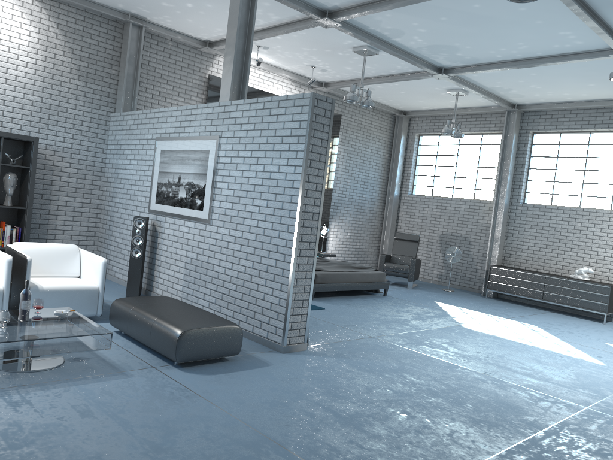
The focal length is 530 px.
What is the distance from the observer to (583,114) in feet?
33.4

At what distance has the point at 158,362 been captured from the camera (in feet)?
14.4

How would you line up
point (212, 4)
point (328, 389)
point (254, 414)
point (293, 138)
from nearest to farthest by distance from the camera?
1. point (254, 414)
2. point (328, 389)
3. point (293, 138)
4. point (212, 4)

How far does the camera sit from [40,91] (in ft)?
24.6

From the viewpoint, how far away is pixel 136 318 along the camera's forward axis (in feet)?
15.5

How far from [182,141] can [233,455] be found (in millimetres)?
4497

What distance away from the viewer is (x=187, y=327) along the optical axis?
14.2 ft

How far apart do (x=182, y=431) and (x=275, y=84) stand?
27.1 feet

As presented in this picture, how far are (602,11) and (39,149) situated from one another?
7440 millimetres

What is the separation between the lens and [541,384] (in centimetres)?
509

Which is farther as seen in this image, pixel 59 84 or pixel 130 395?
pixel 59 84

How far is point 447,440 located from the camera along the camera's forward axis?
138 inches

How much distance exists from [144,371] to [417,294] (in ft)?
22.8

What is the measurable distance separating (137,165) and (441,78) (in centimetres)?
522

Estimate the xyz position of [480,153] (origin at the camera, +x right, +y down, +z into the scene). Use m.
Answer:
(3.89, -1.71, 11.87)

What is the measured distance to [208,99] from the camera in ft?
30.2

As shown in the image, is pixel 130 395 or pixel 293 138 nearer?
pixel 130 395

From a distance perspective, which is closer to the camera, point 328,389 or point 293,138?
point 328,389

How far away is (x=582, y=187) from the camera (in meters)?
10.3

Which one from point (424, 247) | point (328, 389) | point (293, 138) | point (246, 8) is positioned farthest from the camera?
point (424, 247)

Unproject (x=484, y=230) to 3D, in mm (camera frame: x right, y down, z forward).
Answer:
(3854, 6, 11488)

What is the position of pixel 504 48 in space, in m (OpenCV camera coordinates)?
(2.83, -2.60, 7.58)

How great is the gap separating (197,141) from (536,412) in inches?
179
